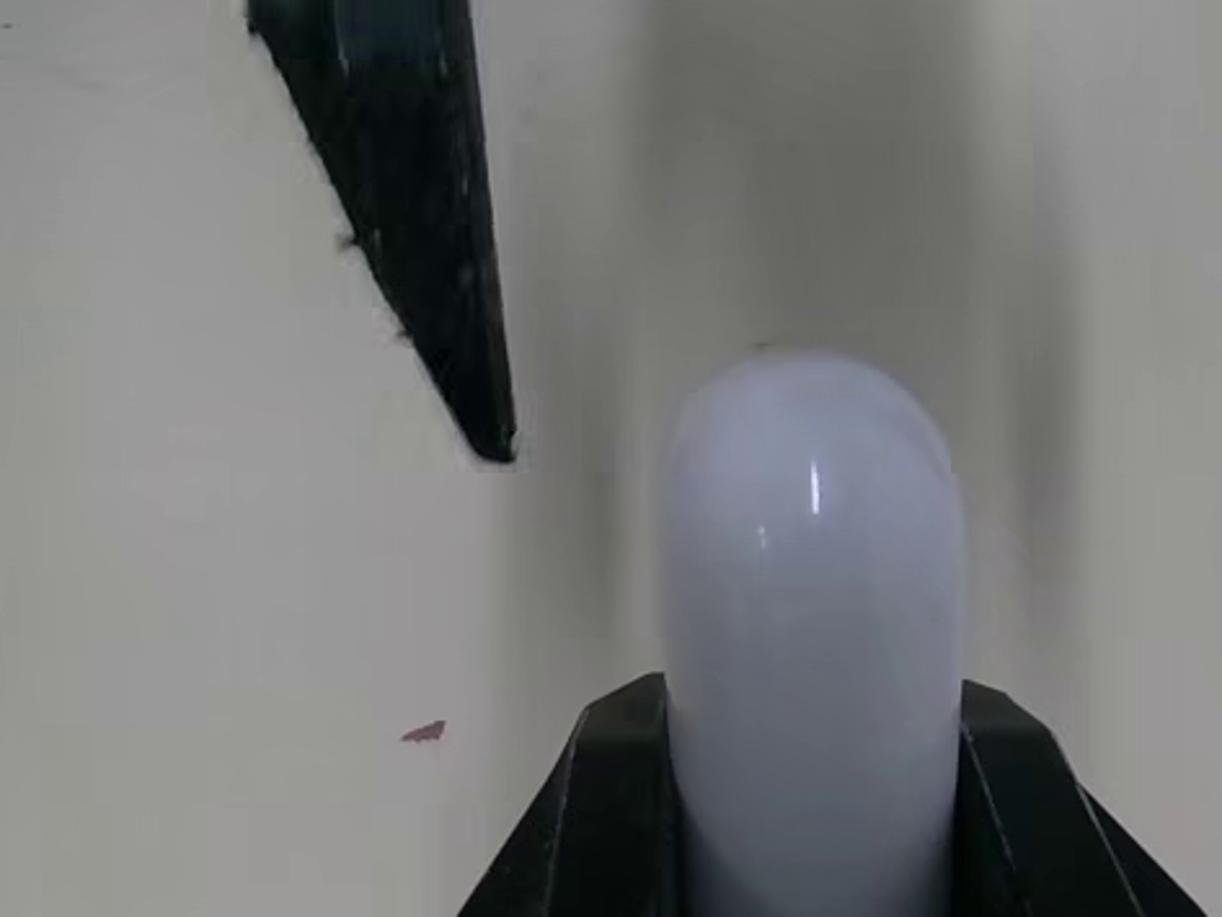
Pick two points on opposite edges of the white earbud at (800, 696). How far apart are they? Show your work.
Actual size ≈ 2.0 cm
Edge pixels: (670, 696), (959, 696)
Size in the image = 959 - 670 = 289 px
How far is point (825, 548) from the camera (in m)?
0.06
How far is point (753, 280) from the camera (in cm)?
18.5
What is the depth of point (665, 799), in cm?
7.3
